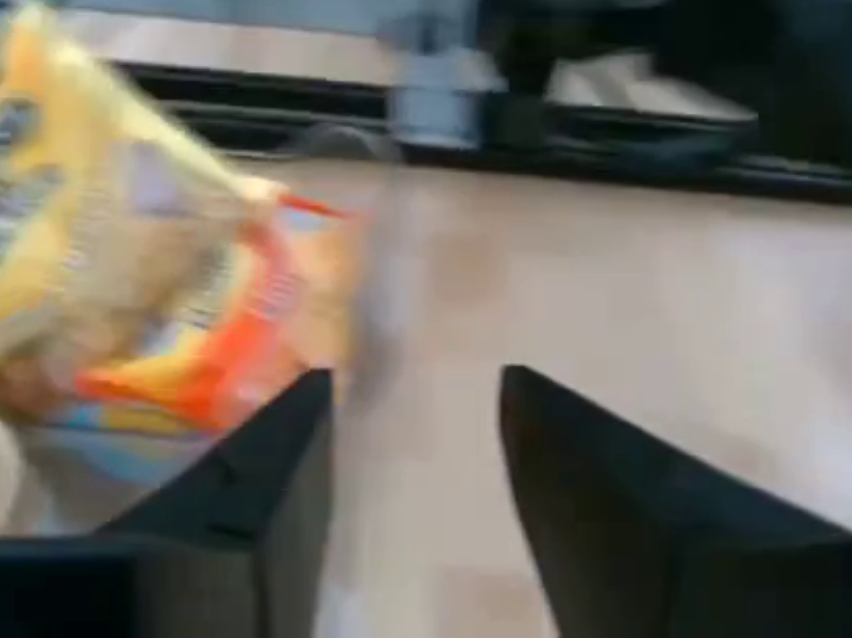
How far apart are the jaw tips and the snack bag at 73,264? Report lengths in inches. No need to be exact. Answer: 7 in
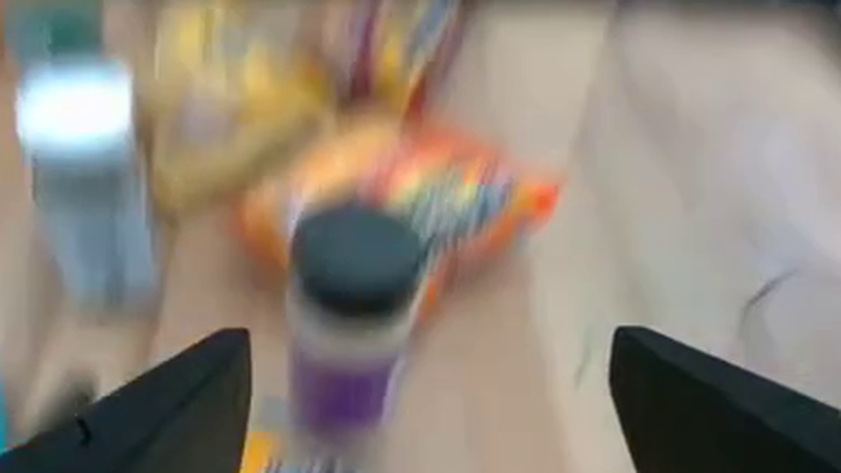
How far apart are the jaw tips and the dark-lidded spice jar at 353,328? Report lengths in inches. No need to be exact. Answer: 5 in
